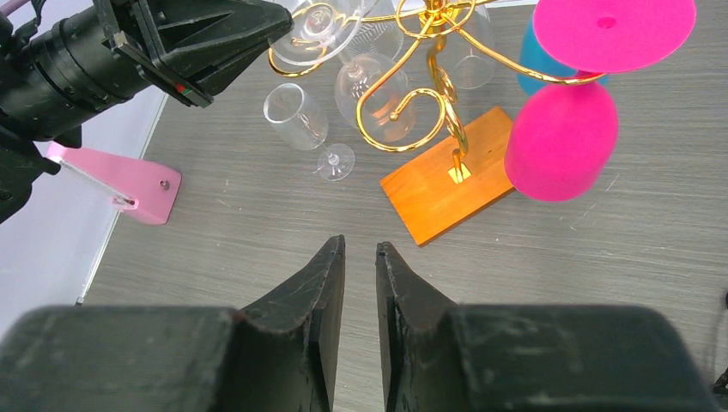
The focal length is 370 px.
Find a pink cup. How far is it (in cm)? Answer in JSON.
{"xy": [565, 132], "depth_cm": 26.5}
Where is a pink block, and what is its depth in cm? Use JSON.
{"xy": [142, 179], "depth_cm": 65.8}
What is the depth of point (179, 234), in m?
0.685
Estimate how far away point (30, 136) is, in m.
0.261
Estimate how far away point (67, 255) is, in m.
0.744
